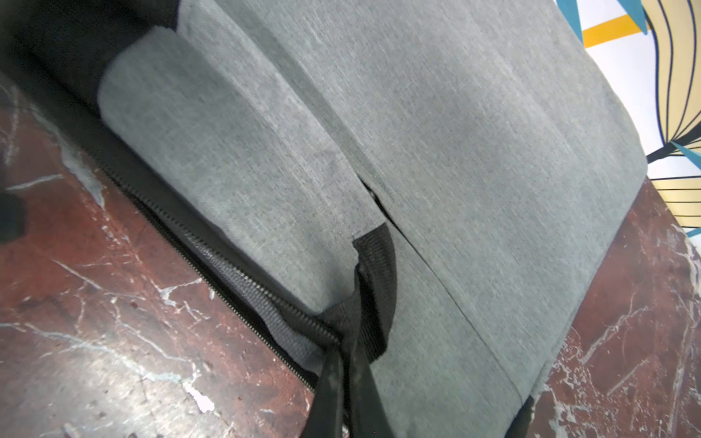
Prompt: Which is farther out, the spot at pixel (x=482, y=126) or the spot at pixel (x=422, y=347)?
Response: the spot at pixel (x=482, y=126)

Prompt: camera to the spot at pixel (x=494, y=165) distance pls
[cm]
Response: 14.8cm

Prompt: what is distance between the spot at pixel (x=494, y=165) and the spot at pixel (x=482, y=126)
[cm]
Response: 2.3cm

